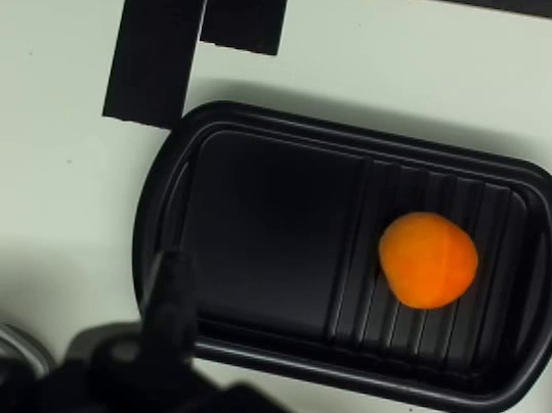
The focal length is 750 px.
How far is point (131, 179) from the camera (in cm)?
49.0
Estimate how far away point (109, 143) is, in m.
0.491
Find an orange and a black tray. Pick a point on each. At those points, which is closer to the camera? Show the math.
Orange: at (429, 259), depth ≈ 43.5 cm
Black tray: at (266, 238), depth ≈ 48.0 cm
Comparison: 43.5 < 48.0
Closer to the camera: orange
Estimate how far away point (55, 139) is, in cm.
49.3
